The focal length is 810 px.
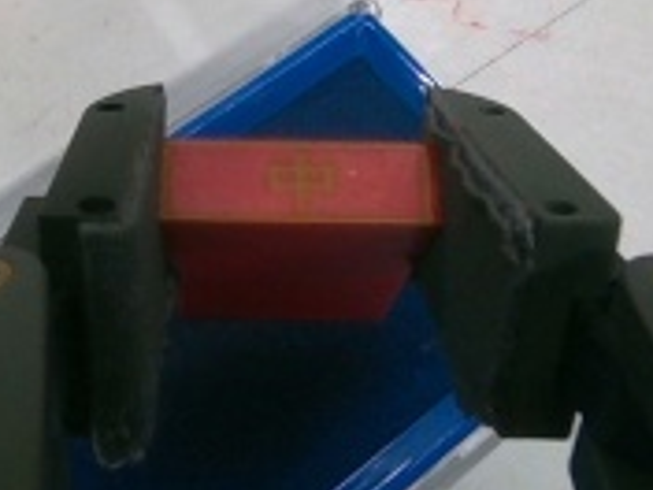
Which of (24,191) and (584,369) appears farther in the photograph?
(24,191)

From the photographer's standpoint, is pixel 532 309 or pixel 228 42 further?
pixel 228 42

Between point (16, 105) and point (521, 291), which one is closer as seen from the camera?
point (521, 291)

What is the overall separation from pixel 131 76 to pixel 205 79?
0.69 inches

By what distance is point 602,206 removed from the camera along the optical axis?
86 mm

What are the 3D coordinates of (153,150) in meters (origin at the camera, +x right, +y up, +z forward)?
(-0.021, 0.012, 0.096)

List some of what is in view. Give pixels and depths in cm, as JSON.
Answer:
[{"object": "blue tray", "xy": [268, 469], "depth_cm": 14.5}, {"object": "small red block", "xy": [298, 209], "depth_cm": 10.3}]

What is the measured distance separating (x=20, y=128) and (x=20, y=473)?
0.462ft

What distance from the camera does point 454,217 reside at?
10.3 centimetres

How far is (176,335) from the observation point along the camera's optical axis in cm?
15.2

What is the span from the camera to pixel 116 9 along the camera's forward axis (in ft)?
0.632

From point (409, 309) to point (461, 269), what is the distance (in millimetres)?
59

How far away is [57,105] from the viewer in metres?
0.182

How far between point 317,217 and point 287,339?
0.055 metres

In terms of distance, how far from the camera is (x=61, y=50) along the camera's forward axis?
187 millimetres

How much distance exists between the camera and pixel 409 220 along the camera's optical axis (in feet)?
0.347

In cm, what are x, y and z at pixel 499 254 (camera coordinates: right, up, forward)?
(1.8, -0.1, 8.9)

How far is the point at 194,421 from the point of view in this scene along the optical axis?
5.77 inches
